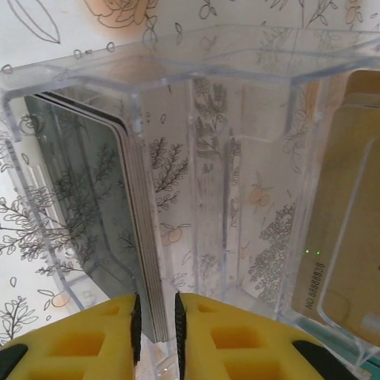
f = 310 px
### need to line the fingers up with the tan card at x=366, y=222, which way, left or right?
Hmm, right.

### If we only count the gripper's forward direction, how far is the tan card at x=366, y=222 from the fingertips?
0.6 centimetres ahead.

